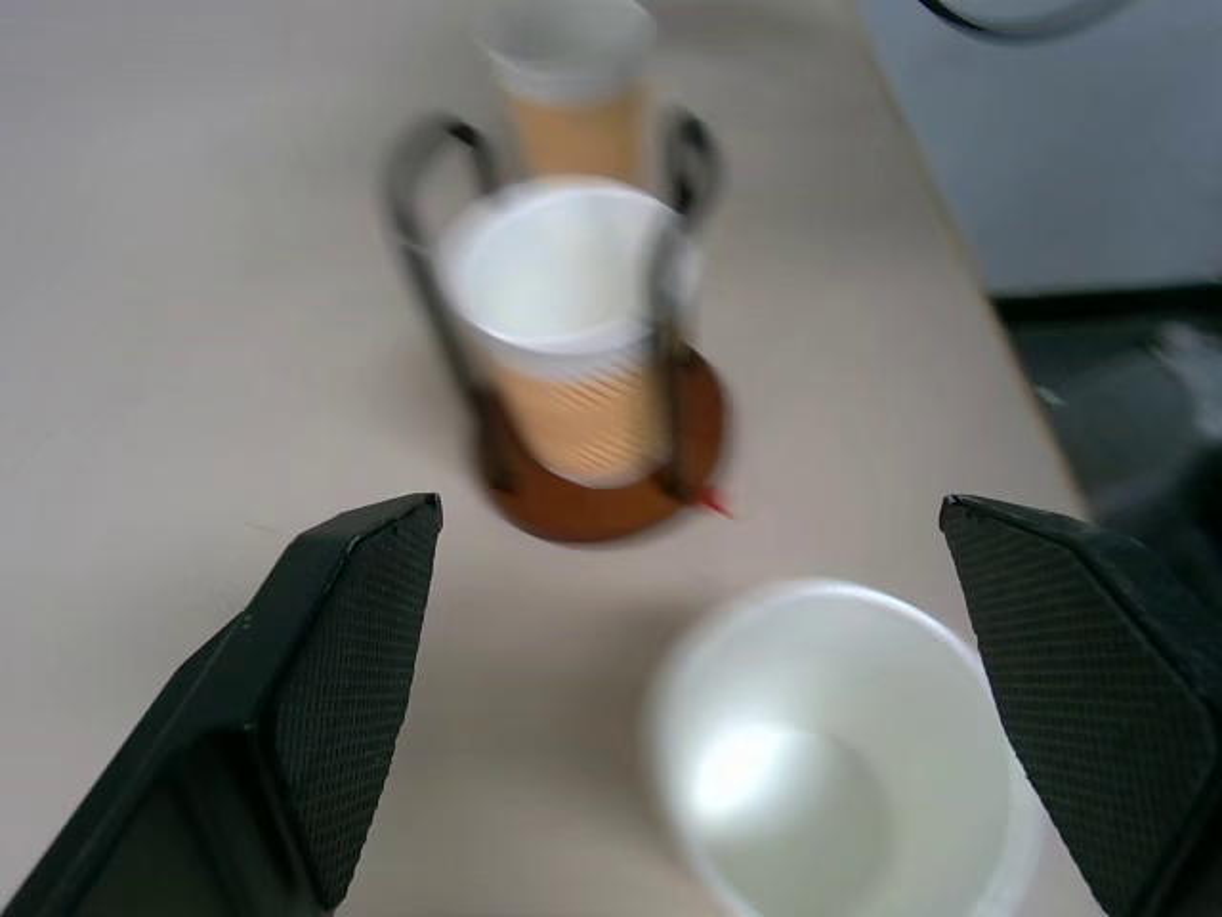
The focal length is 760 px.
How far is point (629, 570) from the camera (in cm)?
26.1
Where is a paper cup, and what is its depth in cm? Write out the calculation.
Position in the image: (575, 138)
Opposite edges: (500, 81), (647, 93)
Size in pixels = √((647 - 500)² + (93 - 81)²) = 147 px
True size ≈ 6.4 cm
Distance from the camera = focal length × true size / size in pixels = 760 × 6.4 / 147 = 33.1 cm
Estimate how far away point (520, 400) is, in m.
0.25
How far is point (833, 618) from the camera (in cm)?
19.8
